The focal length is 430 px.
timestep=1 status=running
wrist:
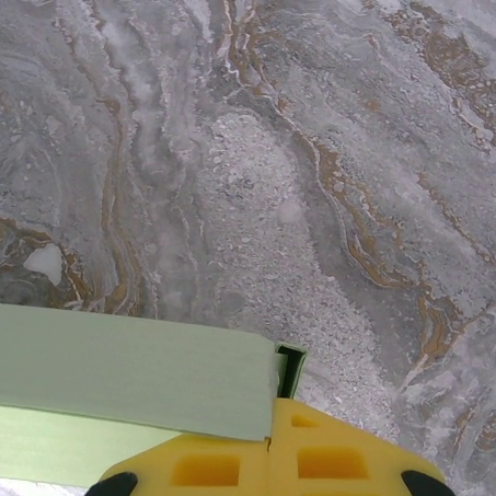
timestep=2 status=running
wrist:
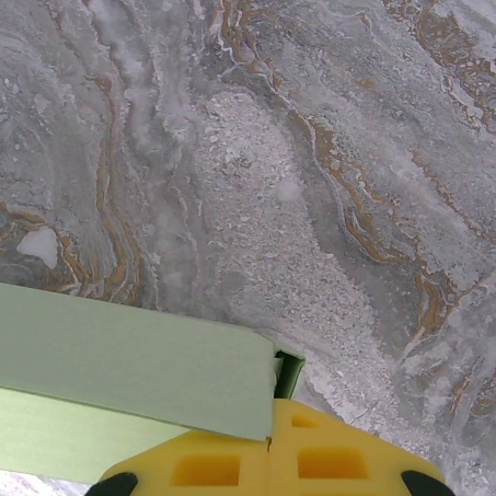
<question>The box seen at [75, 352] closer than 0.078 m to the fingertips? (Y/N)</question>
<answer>Y</answer>
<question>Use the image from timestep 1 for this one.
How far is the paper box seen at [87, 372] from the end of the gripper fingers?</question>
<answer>approx. 0.040 m</answer>
